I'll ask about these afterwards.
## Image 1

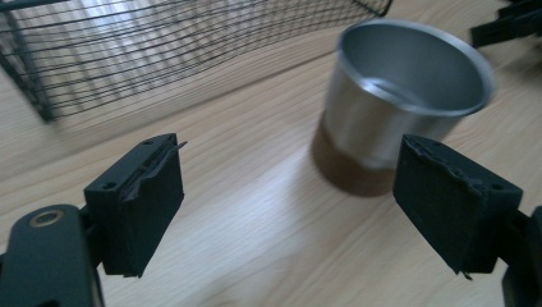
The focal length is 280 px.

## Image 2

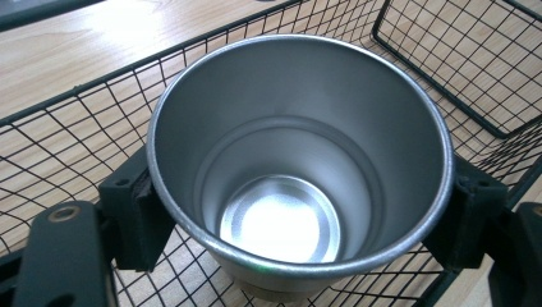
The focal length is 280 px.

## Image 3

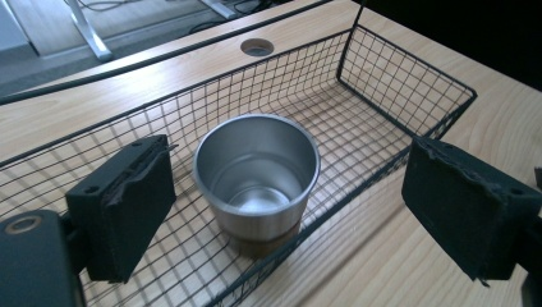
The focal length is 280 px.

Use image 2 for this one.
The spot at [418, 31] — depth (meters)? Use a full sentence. The camera's distance to the spot at [418, 31] comes out to 0.275m.
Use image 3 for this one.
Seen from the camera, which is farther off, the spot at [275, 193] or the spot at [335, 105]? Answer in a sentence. Given the spot at [275, 193] and the spot at [335, 105], the farther one from the lens is the spot at [335, 105].
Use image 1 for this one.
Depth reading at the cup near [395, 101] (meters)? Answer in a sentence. The estimated depth of the cup near [395, 101] from the camera is 0.120m.
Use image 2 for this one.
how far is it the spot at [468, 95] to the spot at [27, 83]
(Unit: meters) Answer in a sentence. The 3D distance between the spot at [468, 95] and the spot at [27, 83] comes to 0.365m.
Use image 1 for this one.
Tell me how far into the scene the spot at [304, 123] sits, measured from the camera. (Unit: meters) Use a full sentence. The camera's distance to the spot at [304, 123] comes out to 0.221m.
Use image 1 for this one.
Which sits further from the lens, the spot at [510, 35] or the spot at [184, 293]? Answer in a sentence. Of the spot at [184, 293] and the spot at [510, 35], the more remote from the camera is the spot at [510, 35].
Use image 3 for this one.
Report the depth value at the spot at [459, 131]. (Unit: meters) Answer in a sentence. The distance from the camera to the spot at [459, 131] is 0.322m.
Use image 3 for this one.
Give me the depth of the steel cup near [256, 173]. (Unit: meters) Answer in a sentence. The steel cup near [256, 173] lies at roughly 0.235m from the camera.
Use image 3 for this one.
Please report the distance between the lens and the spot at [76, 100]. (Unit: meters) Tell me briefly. From the lens, the spot at [76, 100] is about 0.318m away.
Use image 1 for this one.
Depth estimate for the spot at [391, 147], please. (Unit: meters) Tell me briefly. From the lens, the spot at [391, 147] is about 0.141m away.
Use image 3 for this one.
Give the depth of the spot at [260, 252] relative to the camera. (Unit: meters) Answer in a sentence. Seen from the camera, the spot at [260, 252] lies at a depth of 0.205m.
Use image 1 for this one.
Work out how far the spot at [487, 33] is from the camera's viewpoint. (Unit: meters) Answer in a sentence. As far as I can tell, the spot at [487, 33] is 0.298m from the camera.
